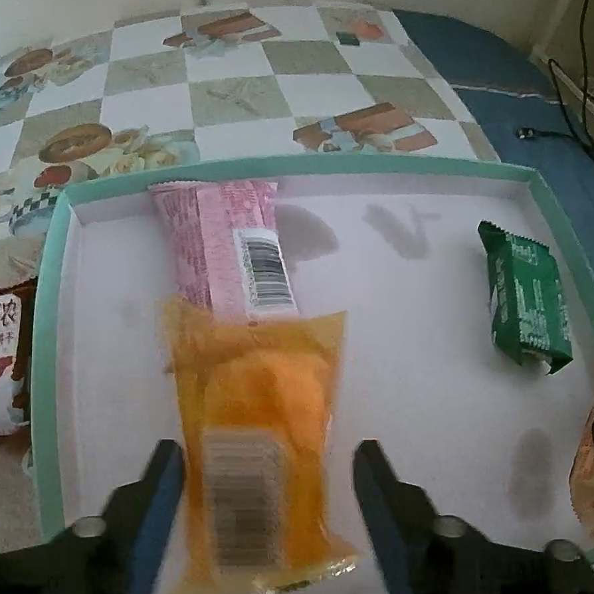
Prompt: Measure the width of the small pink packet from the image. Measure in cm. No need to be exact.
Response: about 4 cm

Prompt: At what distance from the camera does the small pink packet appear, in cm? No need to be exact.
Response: about 16 cm

